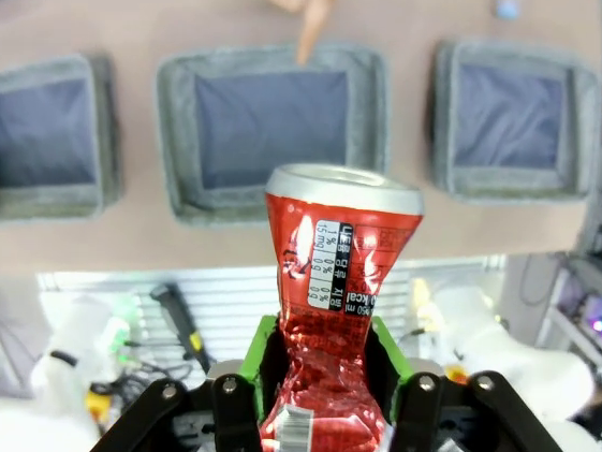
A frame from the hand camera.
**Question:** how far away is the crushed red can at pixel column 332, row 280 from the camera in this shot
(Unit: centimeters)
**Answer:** 11.3 centimeters

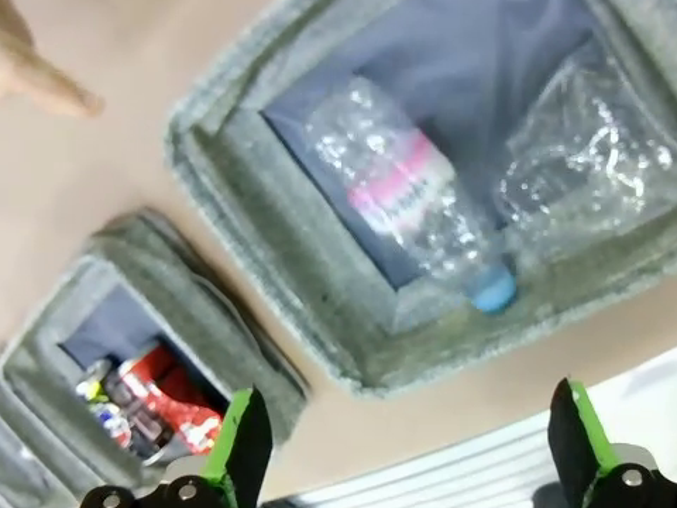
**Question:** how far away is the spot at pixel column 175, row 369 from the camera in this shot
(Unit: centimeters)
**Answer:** 46.0 centimeters

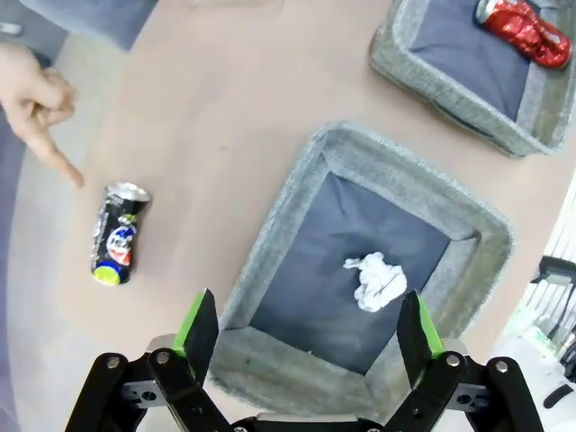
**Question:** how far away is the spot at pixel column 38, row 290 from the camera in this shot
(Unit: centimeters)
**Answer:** 133.2 centimeters

